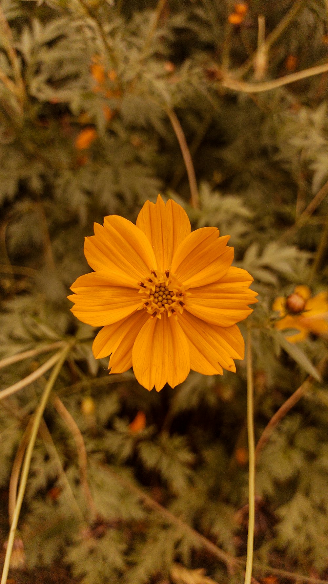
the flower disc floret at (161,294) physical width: 1.4 cm
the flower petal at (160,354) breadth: 1.6 cm
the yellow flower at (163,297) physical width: 5.2 cm
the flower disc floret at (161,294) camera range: 12.8 cm
